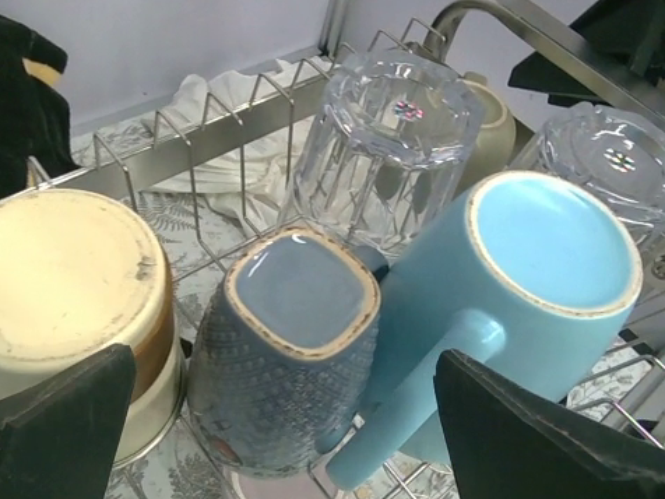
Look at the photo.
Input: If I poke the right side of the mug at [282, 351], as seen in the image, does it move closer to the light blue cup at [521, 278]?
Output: no
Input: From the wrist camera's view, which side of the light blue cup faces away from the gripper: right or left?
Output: right
